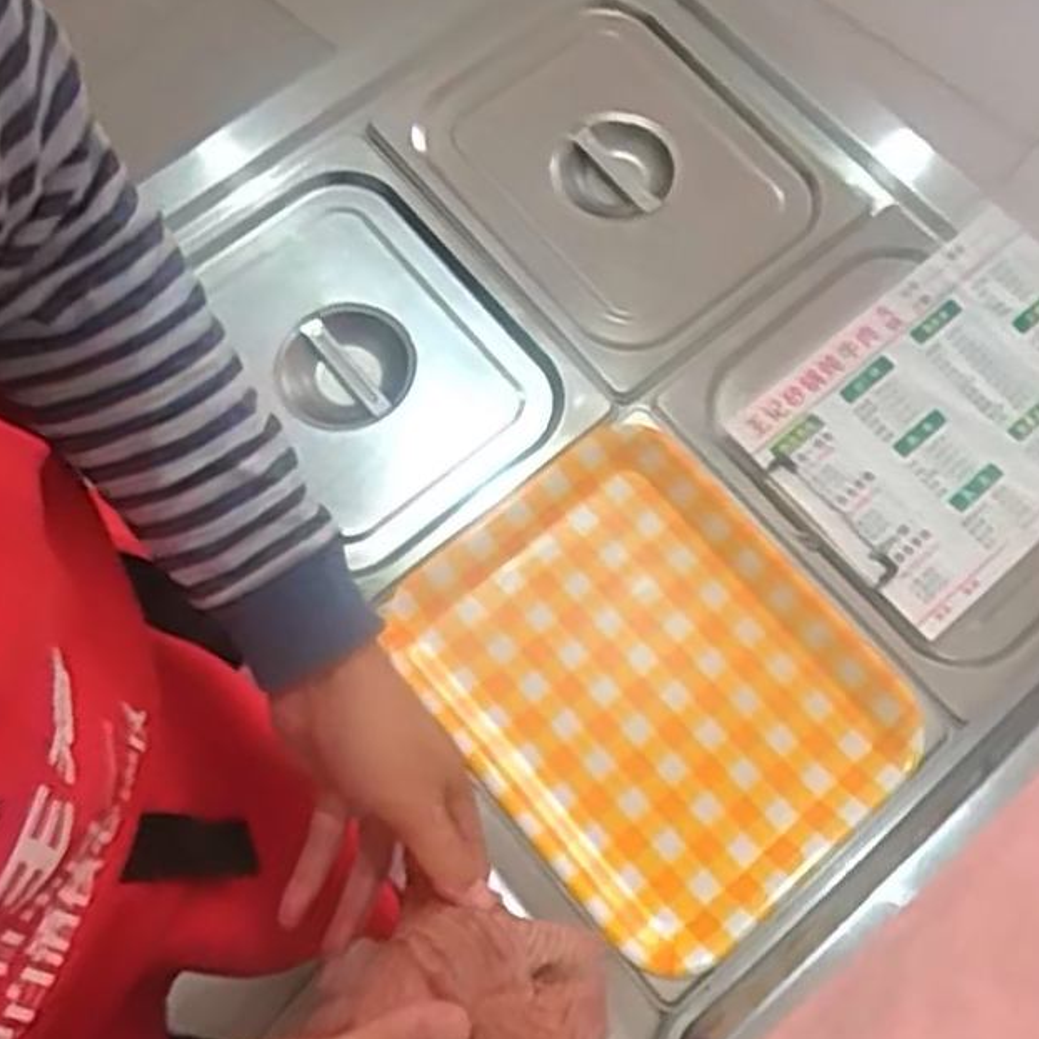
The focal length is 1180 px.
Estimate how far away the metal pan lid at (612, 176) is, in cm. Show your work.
Opposite edges: (478, 68), (705, 316)
Physical size ≈ 27.6 cm
Size in the image = √((705 - 478)² + (316 - 68)²) = 336 px
Distance from the camera = focal length · physical size / size in the image = 1180 · 27.6 / 336 = 96.9 cm
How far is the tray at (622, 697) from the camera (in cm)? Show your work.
Opposite edges: (488, 513), (813, 867)
Physical size ≈ 32.8 cm
Size in the image = √((813 - 488)² + (867 - 513)²) = 481 px
Distance from the camera = focal length · physical size / size in the image = 1180 · 32.8 / 481 = 80.5 cm
